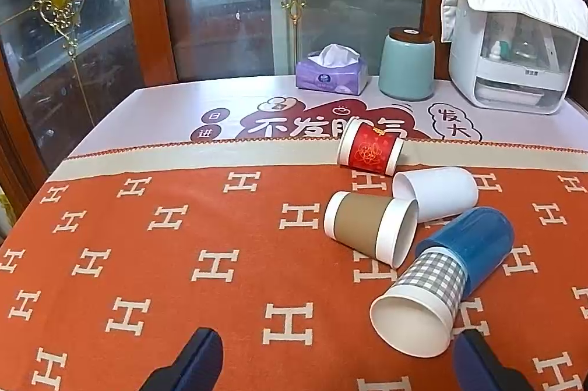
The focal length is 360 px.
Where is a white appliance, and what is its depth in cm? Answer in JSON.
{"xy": [515, 28], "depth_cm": 57.2}
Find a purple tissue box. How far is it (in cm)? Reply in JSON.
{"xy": [347, 80], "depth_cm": 67.4}
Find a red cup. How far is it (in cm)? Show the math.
Position in the image: (366, 149)
Edges: (341, 139), (399, 155)
Span in pixels = √((399 − 341)² + (155 − 139)²) = 60 px
Physical span ≈ 7.9 cm
Distance from the camera = focal length × physical span / span in pixels = 360 × 7.9 / 60 = 47.4 cm
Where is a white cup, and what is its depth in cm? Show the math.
Position in the image: (447, 191)
Edges: (432, 168), (438, 218)
Span in pixels = √((438 − 432)² + (218 − 168)²) = 50 px
Physical span ≈ 6.0 cm
Distance from the camera = focal length × physical span / span in pixels = 360 × 6.0 / 50 = 43.2 cm
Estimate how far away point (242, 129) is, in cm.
59.1
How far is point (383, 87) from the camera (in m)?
0.69
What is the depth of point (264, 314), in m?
0.34
